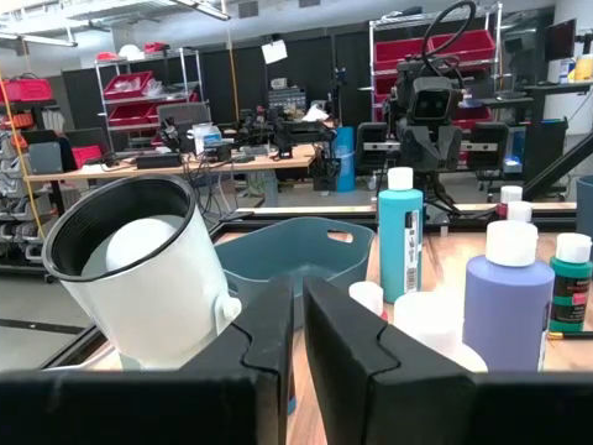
Which has the larger depth value, the spot at [222, 94] or the spot at [526, 296]?

spot at [222, 94]

Which has the larger depth value, the spot at [562, 219] or the spot at [42, 299]?

spot at [42, 299]

Which has the larger depth value, the spot at [110, 148] or the spot at [346, 110]?

spot at [346, 110]

Estimate the camera's range to the spot at [188, 41]. (in m) Digits only.

4.96

